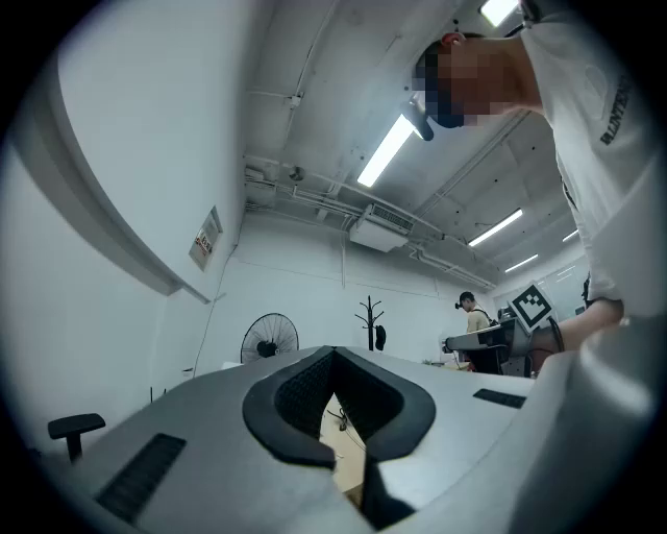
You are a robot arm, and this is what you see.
Along the optical axis, point (357, 171) lies beyond point (260, 347) by 0.8 m.
The estimated depth of point (388, 246) from the camera is 2.9 m.
The distance from the camera to point (424, 146) is 1.7 m.
The estimated depth of point (396, 194) from the camera is 2.6 m.
The distance separating point (388, 246) and point (260, 347) is roughly 2.6 m.
The camera is separated from point (386, 125) by 1.5 m.
From where the picture was taken, point (203, 255) is about 1.4 m away.
